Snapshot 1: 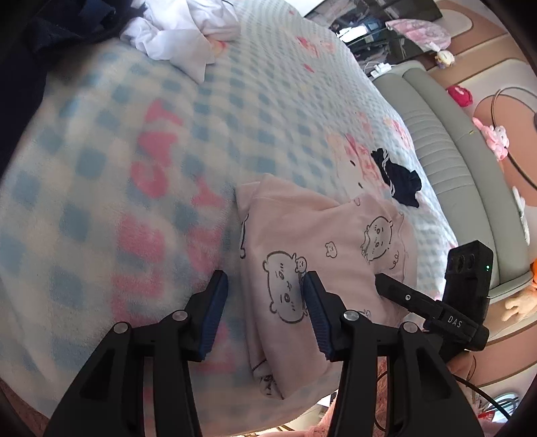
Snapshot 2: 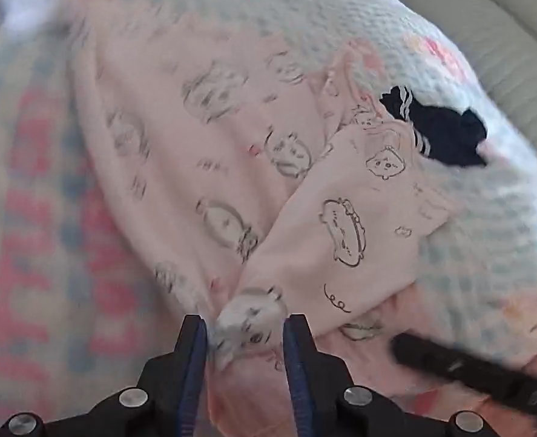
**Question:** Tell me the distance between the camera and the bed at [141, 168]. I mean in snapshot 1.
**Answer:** About 3 in.

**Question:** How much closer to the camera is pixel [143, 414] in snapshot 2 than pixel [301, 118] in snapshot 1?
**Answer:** 6 in.

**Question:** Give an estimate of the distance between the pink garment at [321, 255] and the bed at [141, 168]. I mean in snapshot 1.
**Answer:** About 5 in.

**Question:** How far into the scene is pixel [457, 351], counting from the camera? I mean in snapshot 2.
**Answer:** About 7 in.

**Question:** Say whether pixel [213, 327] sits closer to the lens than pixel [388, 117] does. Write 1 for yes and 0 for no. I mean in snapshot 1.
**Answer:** 1

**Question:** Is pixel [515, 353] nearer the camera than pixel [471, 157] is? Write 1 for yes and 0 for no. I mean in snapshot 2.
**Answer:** 1

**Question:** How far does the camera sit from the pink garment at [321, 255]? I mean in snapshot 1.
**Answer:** About 5 in.

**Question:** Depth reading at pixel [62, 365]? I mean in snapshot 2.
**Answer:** About 5 in.

